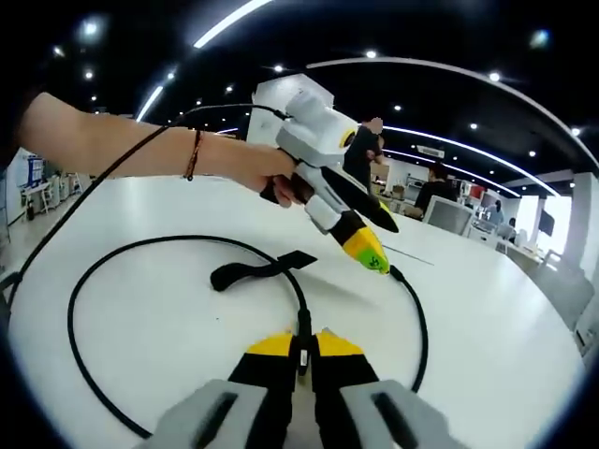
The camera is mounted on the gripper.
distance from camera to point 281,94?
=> The camera is 250.1 centimetres from point 281,94.
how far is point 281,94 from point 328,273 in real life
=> Best guess: 327.9 centimetres.
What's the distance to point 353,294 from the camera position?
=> 19.2 centimetres from the camera.
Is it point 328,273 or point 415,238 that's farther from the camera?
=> That's point 415,238.
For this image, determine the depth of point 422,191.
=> About 143.7 centimetres from the camera.
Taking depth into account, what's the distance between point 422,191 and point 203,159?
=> Estimated: 172.4 centimetres.
